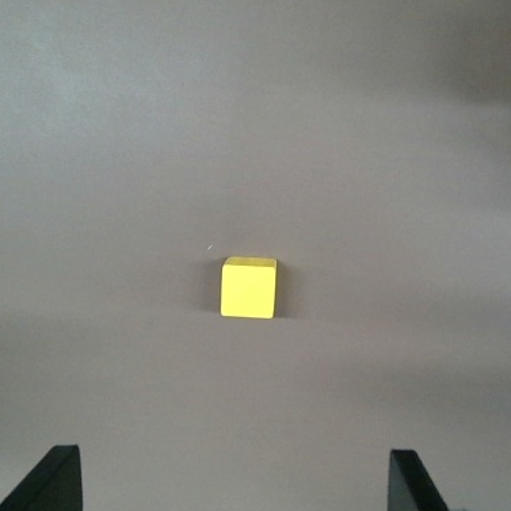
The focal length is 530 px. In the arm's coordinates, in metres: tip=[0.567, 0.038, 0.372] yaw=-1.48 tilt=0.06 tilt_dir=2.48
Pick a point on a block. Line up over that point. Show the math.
Block: at (247, 288)
Where the gripper would land: (274, 279)
Error right in the image ≈ -0.025 m
Error up in the image ≈ -0.008 m
Image right, in the arm's axes = (cos(yaw), sin(yaw)) = (cos(-1.48), sin(-1.48)) = (0.091, -0.996)
Image up, in the arm's axes = (-sin(yaw), cos(yaw)) = (0.996, 0.091)
Move = error right × image right + error up × image up = -0.025 × (0.091, -0.996) + (-0.008) × (0.996, 0.091) = (-0.010, 0.024) m
New position = tip + move = (0.567, 0.038) + (-0.010, 0.024) = (0.557, 0.062) m
Distance to move = √((-0.010)² + 0.024²) = 0.026 m
Lined up before moving (within 0.02 m)? 0.026 ≥ 0.02, so no
